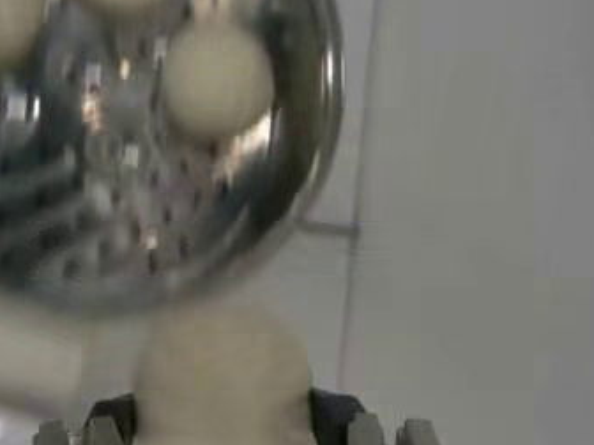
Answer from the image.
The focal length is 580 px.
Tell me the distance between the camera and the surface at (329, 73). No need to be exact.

0.36 m

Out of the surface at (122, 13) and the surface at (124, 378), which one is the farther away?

the surface at (124, 378)

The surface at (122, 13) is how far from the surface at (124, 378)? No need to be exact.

0.29 m

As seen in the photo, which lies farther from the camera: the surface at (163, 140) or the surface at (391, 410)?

the surface at (391, 410)

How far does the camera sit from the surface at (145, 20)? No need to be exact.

0.37 m

